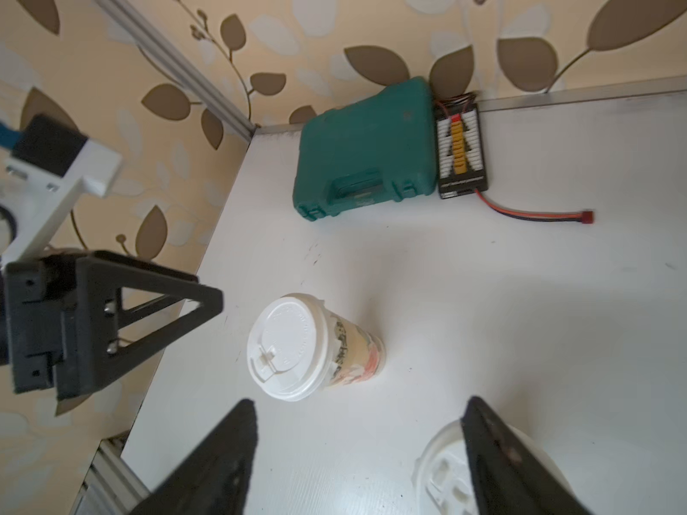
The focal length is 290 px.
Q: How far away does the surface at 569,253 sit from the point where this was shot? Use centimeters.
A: 33.1 centimeters
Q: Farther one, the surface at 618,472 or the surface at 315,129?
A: the surface at 315,129
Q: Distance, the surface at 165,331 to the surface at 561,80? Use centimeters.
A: 55.1 centimeters
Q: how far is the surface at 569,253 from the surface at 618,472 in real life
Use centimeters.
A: 20.4 centimeters
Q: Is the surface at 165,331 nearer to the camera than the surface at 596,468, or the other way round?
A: the surface at 165,331
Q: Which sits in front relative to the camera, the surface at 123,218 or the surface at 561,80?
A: the surface at 561,80
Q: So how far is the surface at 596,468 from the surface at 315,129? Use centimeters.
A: 58.2 centimeters
